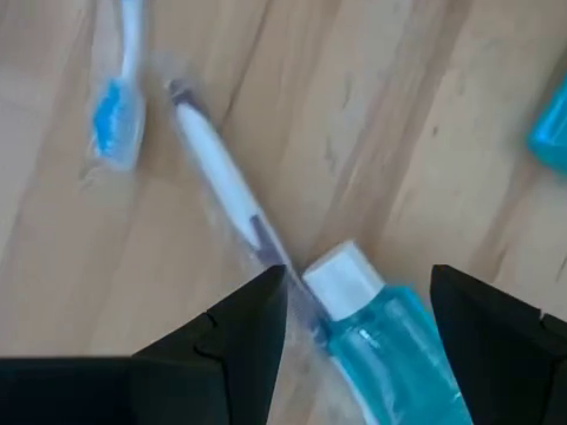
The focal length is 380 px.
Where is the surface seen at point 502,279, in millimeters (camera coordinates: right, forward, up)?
(84, 137, -26)

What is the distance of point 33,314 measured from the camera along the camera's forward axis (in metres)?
0.165

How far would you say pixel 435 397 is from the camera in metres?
0.129

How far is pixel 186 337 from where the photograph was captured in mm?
66

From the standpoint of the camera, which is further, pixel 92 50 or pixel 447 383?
pixel 92 50

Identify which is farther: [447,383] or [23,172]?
[23,172]

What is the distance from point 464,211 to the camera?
0.455ft

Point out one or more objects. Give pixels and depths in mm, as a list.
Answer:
- white cap [344,278]: 132 mm

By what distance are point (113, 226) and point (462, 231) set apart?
0.447 ft

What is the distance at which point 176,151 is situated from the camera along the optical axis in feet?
0.504

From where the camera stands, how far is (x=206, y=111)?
0.496ft

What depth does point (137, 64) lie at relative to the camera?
5.86 inches

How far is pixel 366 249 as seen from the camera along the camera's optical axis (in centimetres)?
14.4

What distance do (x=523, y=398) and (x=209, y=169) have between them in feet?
0.393

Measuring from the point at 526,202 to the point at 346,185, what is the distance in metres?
0.068

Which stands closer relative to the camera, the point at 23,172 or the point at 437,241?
the point at 437,241

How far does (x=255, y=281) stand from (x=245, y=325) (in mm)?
23

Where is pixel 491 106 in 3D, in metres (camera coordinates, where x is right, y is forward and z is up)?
(0.078, 0.136, 0.040)
